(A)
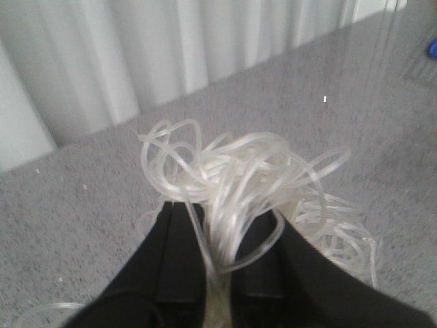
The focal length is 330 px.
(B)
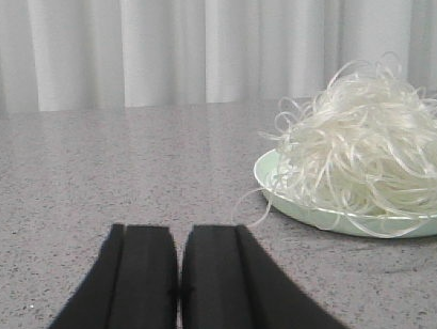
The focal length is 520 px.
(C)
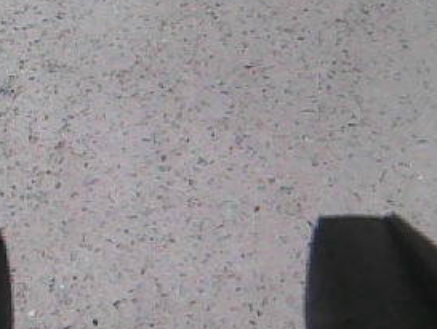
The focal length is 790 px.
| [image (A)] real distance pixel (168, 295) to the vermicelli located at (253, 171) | 53 millimeters |
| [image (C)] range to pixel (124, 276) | 289 millimeters |
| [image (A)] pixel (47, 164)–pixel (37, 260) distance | 149 millimeters |
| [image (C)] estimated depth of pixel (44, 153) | 310 millimeters |
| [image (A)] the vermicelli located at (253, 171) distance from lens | 113 millimeters |
